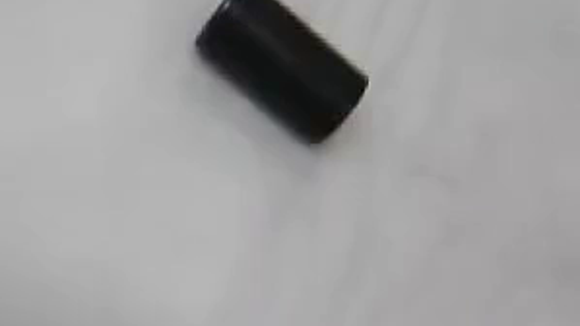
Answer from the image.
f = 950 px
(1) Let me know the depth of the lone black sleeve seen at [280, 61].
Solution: 19.4 centimeters
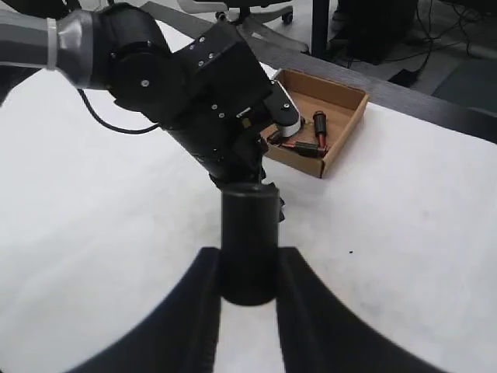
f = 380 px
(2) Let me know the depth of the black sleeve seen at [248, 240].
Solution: 11.2 centimeters
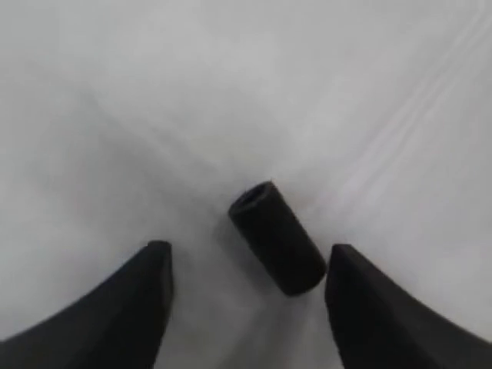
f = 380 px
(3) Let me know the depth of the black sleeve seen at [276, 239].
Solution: 10.9 centimeters
